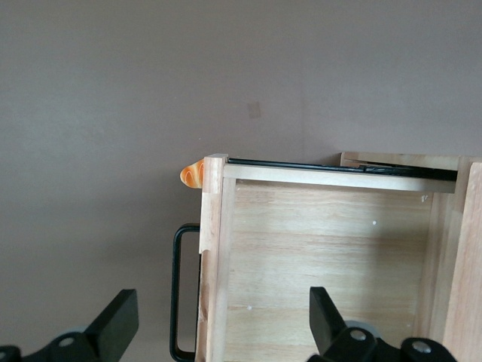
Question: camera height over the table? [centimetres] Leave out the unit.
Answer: 57.4

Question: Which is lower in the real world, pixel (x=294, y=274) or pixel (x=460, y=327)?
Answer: pixel (x=294, y=274)

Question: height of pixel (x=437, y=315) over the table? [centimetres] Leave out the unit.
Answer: 31.5

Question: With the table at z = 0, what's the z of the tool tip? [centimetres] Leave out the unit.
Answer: 41.9

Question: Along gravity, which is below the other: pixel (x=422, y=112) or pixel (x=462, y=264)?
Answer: pixel (x=422, y=112)

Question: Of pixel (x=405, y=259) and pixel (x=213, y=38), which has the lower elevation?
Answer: pixel (x=213, y=38)

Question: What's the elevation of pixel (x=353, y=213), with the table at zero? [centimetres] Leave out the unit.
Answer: 21.0

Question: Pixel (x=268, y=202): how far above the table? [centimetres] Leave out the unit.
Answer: 21.3

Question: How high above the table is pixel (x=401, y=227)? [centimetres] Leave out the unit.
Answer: 21.2

